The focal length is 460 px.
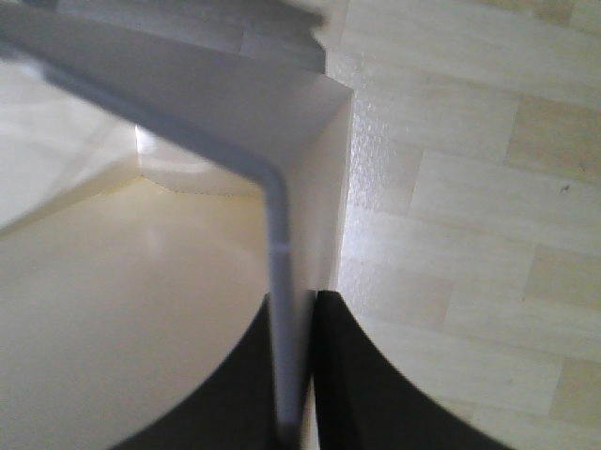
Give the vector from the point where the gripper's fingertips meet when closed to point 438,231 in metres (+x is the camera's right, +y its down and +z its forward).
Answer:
(0.218, 0.005, 0.624)

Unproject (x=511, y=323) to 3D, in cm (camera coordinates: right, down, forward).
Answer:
(34.5, 18.9, 77.3)

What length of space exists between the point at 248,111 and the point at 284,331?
0.137ft

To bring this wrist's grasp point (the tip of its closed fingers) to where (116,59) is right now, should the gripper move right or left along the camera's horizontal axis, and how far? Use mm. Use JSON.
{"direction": "left", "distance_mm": 35}

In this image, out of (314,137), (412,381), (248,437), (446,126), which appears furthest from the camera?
(412,381)

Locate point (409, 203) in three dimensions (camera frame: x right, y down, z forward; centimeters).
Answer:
(17.3, -0.9, 74.3)

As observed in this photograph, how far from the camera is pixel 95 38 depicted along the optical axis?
0.103 m

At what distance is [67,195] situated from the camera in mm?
420

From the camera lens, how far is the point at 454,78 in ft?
2.316

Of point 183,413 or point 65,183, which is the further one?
point 65,183

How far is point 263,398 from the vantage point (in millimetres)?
69

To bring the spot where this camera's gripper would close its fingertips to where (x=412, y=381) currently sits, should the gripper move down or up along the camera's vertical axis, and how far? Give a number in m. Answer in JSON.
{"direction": "down", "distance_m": 0.310}

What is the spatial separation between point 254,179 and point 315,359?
52mm

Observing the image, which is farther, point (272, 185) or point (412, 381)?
point (412, 381)

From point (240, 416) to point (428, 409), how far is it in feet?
0.089

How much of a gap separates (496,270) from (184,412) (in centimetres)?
76.8

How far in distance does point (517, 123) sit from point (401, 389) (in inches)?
29.31

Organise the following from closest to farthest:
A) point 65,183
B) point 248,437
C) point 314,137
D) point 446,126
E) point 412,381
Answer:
point 248,437 → point 314,137 → point 65,183 → point 446,126 → point 412,381

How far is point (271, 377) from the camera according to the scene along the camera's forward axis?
0.246ft

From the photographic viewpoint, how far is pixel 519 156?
732 millimetres

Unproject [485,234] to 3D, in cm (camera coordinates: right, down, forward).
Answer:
(29.3, 4.1, 74.7)

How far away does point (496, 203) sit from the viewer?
2.424 feet

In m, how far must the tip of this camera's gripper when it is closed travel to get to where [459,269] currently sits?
0.682

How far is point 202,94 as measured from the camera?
0.088m

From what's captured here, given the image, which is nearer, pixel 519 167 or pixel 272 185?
pixel 272 185

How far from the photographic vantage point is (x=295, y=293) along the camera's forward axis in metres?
0.079
